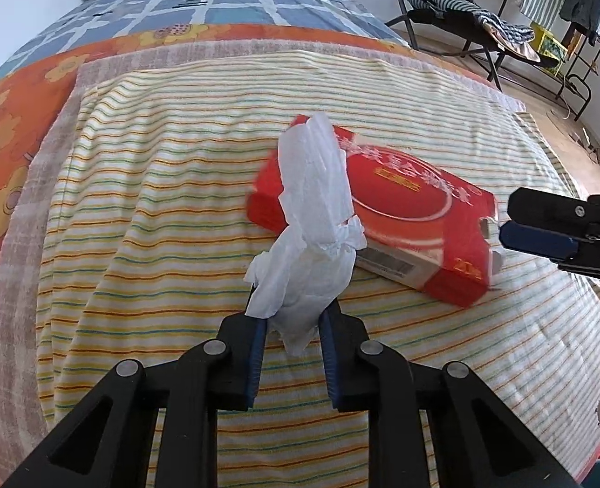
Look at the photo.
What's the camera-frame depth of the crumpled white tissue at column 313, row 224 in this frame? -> 8.3 centimetres
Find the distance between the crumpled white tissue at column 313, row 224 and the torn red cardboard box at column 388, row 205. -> 6.9 centimetres
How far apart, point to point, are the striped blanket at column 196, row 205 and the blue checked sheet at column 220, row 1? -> 62.2 centimetres
